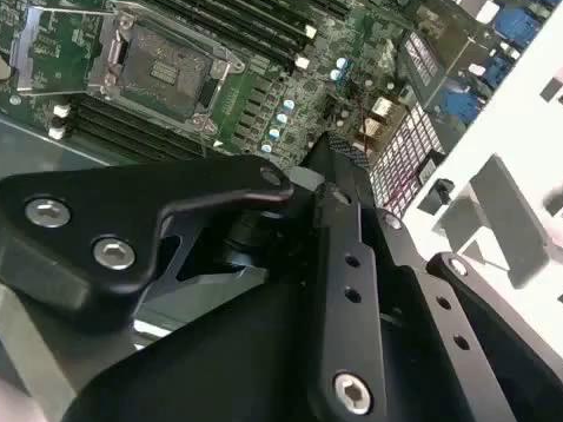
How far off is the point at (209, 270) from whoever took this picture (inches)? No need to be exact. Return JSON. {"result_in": 4}
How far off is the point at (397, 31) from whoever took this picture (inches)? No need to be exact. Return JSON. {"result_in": 12}
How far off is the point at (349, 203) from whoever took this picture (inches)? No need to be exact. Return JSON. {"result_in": 5}
